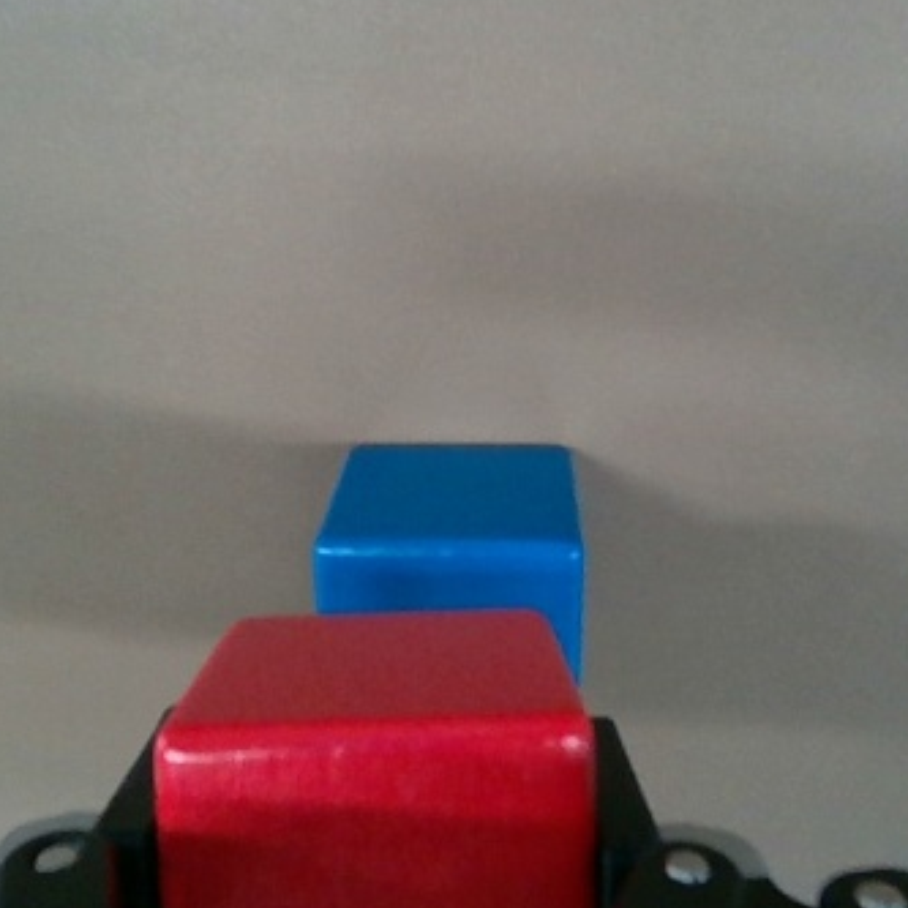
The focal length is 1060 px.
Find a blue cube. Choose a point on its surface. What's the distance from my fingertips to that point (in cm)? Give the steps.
Where the fingertips would meet: at (401, 770), depth ≈ 16.4 cm
Blue cube: at (451, 543), depth ≈ 19.2 cm
Forward = object depth − fingertip depth = 19.2 − 16.4 = 2.8 cm
Right of the fingertips ≈ 0.7 cm
Down from the fingertips ≈ -3.1 cm
Total distance = √(forward² + right² + down²) = √(2.8² + 0.7² + (-3.1)²) = 4.2 cm
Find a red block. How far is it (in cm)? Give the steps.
Pixel: (366, 819)
Edges: (154, 824), (595, 824)
Size in pixels = 595 − 154 = 441 px
Real size ≈ 5.1 cm
Depth = focal length × real size / size in pixels = 1060 × 5.1 / 441 = 12.3 cm
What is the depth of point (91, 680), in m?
0.256
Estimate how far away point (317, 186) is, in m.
0.216
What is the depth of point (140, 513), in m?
0.241
